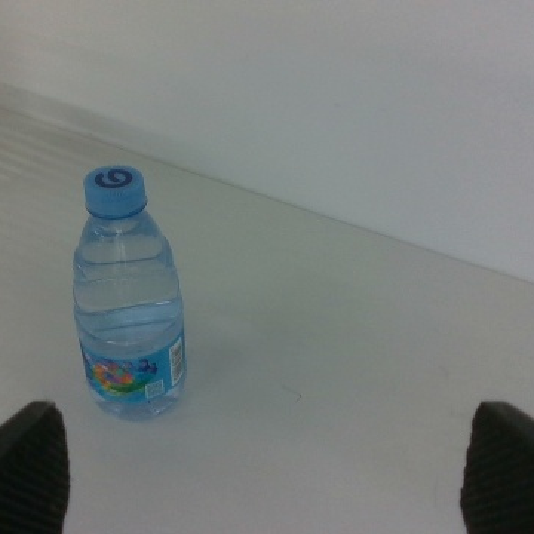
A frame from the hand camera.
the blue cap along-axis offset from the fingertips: 0.235m
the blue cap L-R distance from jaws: left: 0.069m
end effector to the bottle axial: 0.238m
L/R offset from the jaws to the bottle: left: 0.066m
